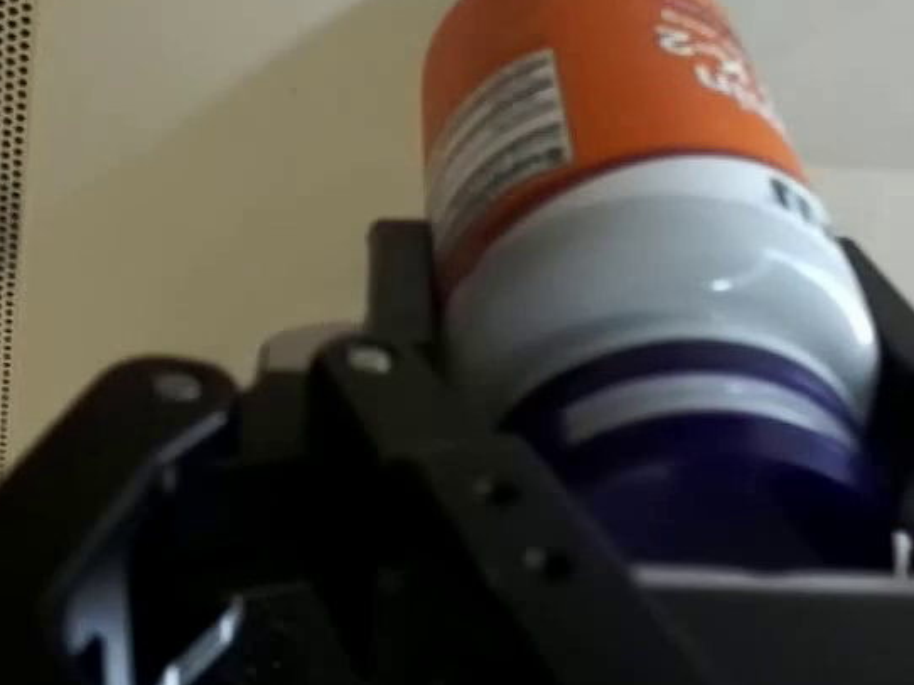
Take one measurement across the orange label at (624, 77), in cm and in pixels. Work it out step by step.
Real span ≈ 4.6 cm
Edges: (423, 140), (737, 42)
Apparent span = √((737 − 423)² + (140 − 42)²) = 329 px
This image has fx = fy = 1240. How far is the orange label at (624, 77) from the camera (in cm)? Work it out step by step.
Depth = focal length × real span / apparent span = 1240 × 4.6 / 329 = 17.3 cm
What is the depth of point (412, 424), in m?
0.11
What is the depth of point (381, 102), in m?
0.22
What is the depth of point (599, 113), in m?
0.15
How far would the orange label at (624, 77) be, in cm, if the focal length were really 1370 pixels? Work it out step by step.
Depth = focal length × real span / apparent span = 1370 × 4.6 / 329 = 19.2 cm
